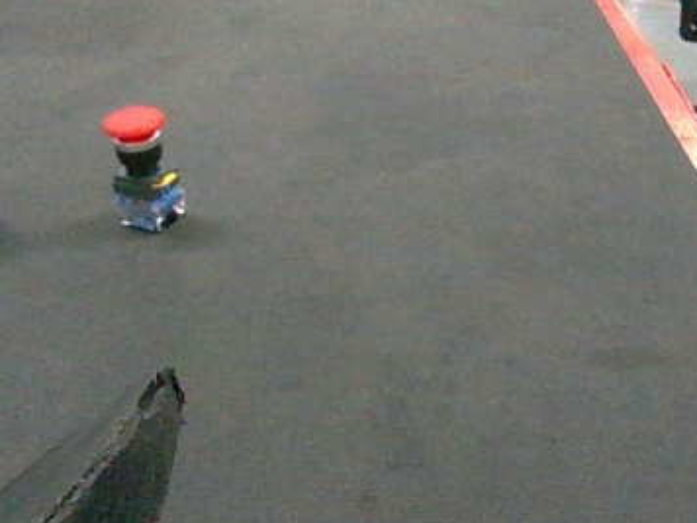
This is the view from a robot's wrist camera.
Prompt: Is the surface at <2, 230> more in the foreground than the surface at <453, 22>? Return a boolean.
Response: True

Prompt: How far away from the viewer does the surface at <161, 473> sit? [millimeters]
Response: About 97 mm.

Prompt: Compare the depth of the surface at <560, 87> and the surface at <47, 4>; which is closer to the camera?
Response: The surface at <560, 87>.

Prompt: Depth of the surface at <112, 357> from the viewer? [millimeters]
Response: About 443 mm.

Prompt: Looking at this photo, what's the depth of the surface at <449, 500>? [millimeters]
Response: About 353 mm.

